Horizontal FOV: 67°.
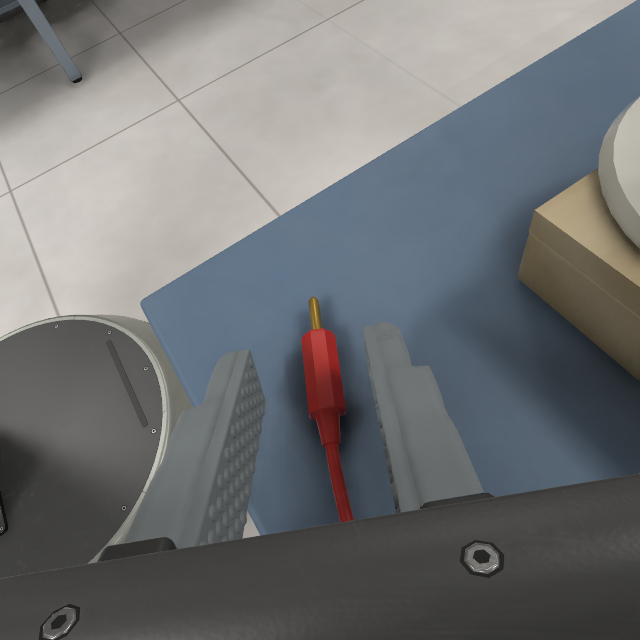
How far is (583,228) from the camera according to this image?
14.4 cm

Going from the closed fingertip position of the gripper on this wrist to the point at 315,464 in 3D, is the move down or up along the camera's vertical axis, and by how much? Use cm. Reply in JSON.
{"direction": "down", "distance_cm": 3.3}

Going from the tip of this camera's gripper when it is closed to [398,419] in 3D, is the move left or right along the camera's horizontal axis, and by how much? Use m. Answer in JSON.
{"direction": "right", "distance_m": 0.019}

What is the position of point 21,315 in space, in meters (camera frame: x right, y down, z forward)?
(-0.769, -0.012, 1.253)

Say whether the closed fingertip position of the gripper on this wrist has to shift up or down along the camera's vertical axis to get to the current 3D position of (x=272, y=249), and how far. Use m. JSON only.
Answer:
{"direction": "up", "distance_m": 0.044}

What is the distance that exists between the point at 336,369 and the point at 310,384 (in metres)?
0.010

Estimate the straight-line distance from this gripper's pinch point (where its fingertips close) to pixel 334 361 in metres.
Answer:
0.015

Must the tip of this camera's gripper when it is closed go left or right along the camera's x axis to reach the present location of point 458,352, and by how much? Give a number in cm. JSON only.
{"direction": "right", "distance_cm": 5.1}

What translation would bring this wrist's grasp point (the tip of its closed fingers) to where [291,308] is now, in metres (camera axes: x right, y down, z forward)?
(-0.009, -0.019, 0.039)

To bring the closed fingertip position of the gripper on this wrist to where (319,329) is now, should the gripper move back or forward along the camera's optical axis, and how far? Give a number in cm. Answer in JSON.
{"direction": "forward", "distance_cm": 1.9}

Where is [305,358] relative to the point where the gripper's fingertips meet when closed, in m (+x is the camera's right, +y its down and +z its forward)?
(-0.003, -0.001, 0.015)

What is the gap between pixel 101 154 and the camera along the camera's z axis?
1.546 meters

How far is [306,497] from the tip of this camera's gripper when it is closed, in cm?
4.2

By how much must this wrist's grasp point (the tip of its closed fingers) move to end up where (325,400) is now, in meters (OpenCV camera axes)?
(0.004, 0.012, 0.004)

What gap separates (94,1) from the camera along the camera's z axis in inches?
83.64

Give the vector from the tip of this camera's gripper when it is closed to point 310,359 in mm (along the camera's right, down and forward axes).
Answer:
(-1, -1, 13)

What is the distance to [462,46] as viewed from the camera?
4.922 ft

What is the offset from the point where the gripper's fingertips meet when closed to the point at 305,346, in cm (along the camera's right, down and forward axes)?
(-0.3, -0.5, 1.7)

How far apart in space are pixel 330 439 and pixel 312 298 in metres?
0.055
